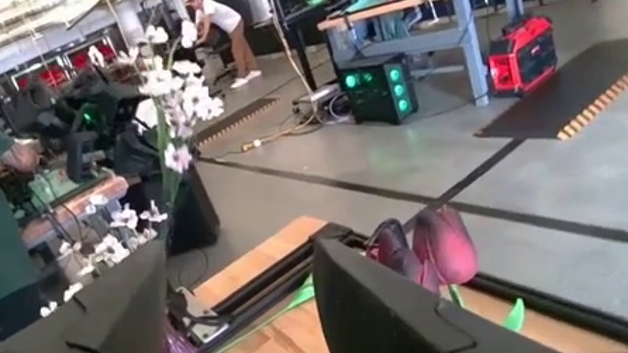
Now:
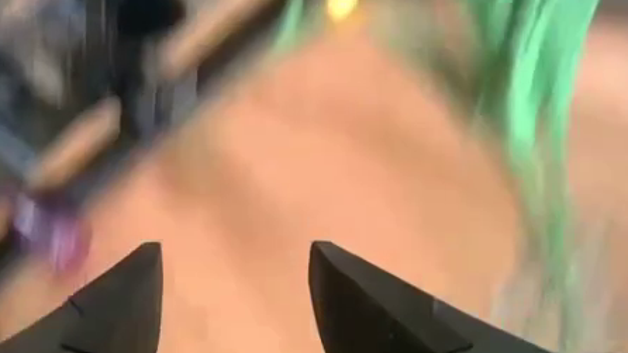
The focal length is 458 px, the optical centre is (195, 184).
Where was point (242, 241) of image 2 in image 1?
out of view
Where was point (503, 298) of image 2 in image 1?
out of view
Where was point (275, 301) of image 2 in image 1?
out of view
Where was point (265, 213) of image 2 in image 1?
out of view
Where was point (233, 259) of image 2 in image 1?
out of view
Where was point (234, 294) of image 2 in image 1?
out of view
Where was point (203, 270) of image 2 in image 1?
out of view
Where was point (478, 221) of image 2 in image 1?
out of view
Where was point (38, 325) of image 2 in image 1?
on the gripper
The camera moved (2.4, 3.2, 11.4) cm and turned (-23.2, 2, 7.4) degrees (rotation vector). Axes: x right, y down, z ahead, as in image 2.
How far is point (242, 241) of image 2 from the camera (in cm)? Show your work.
Match in image 1: out of view, so can't triangulate
Depth by eye ≈ 50.8 cm
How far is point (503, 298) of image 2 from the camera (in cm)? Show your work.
Match in image 1: out of view, so can't triangulate
Depth by eye ≈ 34.5 cm
